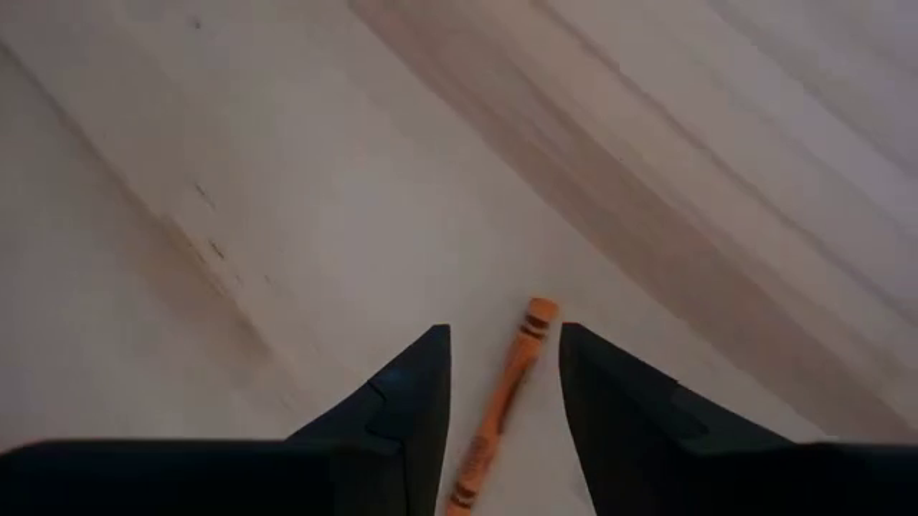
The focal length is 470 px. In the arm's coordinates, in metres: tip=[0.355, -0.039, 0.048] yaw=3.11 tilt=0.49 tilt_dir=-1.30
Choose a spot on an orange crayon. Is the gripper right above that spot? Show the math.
Orange crayon: at (542, 308)
Spot straight below the gripper: (517, 330)
Error right in the picture ≈ 0.009 m
Error up in the picture ≈ 0.007 m
Picture right, in the arm's axes = (cos(yaw), sin(yaw)) = (cos(3.11), sin(3.11)) = (-1.000, 0.032)
Picture up, in the arm's axes = (-sin(yaw), cos(yaw)) = (-0.032, -1.000)
Move = error right × picture right + error up × picture up = 0.009 × (-1.000, 0.032) + 0.007 × (-0.032, -1.000) = (-0.009, -0.007) m
Target = tip + move = (0.355, -0.039) + (-0.009, -0.007) = (0.346, -0.046) m
Length of the move = √((-0.009)² + (-0.007)²) = 0.011 m
Lined up (within 0.02 m)? 0.011 < 0.02, so yes
